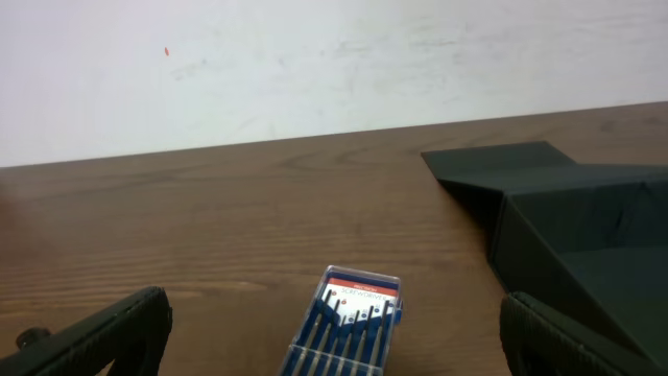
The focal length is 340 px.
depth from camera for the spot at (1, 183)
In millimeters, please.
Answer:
549 millimetres
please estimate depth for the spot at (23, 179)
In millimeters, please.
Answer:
555 millimetres
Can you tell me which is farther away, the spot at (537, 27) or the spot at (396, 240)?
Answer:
the spot at (537, 27)
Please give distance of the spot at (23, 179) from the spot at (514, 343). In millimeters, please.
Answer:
735 millimetres
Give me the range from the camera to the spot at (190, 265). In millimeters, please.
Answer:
353 millimetres
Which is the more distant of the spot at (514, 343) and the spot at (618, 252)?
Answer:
the spot at (618, 252)
